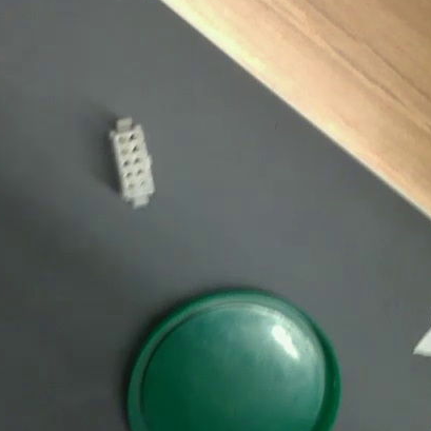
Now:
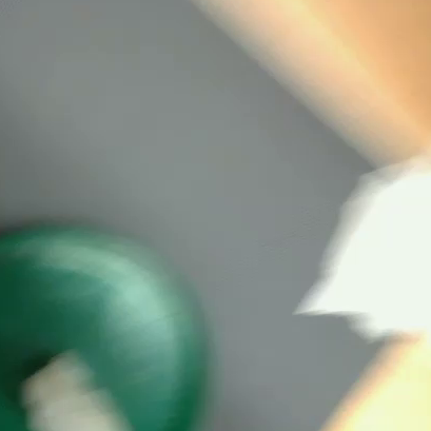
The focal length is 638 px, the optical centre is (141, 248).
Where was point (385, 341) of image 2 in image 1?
out of view
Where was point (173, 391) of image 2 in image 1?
[324, 398]
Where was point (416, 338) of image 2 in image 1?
out of view
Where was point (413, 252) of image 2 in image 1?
out of view
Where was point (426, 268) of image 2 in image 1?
out of view
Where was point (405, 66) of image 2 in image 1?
out of view
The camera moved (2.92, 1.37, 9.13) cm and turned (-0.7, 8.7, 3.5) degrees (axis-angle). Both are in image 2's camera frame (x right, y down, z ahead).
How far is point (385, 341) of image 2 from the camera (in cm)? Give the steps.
Match in image 1: out of view, so can't triangulate
Depth: about 21.0 cm
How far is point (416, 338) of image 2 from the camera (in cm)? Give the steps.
Match in image 1: out of view, so can't triangulate
Depth: about 21.3 cm
